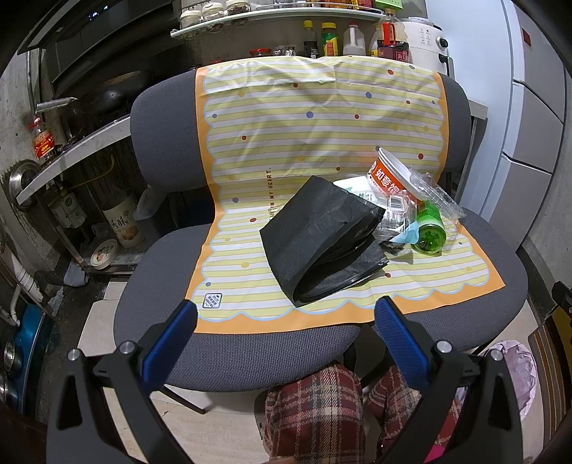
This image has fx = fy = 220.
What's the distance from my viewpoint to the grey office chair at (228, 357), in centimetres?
25.7 centimeters

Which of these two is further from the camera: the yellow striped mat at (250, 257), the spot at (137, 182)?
The spot at (137, 182)

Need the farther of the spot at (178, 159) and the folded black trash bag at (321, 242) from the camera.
The spot at (178, 159)

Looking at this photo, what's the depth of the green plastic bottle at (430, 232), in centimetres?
32.8 centimeters

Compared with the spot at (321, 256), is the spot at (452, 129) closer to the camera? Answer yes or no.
No

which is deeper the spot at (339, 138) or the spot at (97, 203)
The spot at (97, 203)

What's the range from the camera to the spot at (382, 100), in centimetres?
37.2 centimeters

